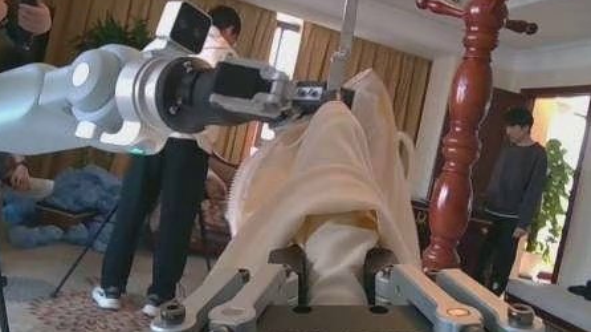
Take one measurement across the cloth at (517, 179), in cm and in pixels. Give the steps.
Real span: about 52.6 cm
Opposite edges: (506, 216), (529, 145)
Span in the image = sqrt((529 - 506)^2 + (216 - 145)^2) = 75 px
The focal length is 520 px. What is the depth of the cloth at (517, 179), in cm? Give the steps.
Distance from the camera = focal length * real span / span in the image = 520 * 52.6 / 75 = 364.7 cm
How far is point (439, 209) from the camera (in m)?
1.032
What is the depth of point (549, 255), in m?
4.703
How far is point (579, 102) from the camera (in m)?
4.678
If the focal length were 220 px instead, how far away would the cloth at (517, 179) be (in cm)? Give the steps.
Distance from the camera = focal length * real span / span in the image = 220 * 52.6 / 75 = 154.3 cm
